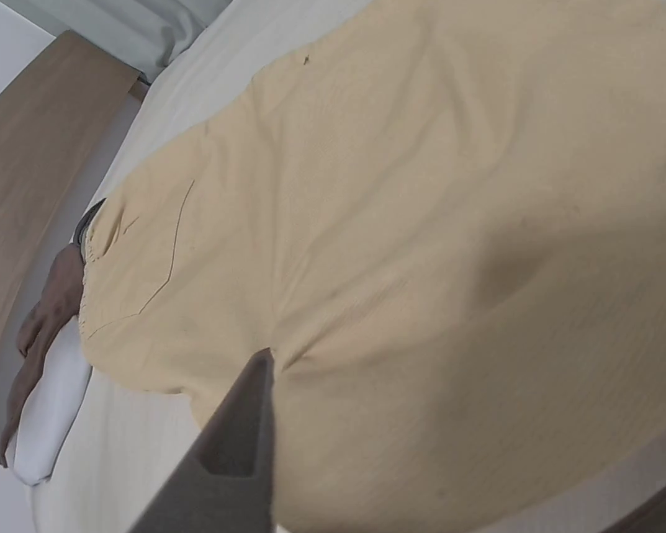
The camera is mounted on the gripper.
The 3D distance between the surface at (38, 410) and the surface at (97, 144) comes to 97.6 centimeters.
Of the surface at (38, 410) and the surface at (219, 21), the camera is farther from the surface at (219, 21).
The distance from the camera to the surface at (113, 77) is 95.5 centimeters.
The camera sees the surface at (93, 181) at a depth of 88.3 centimeters.
From the lens, the surface at (30, 57) is about 71.7 centimeters away.
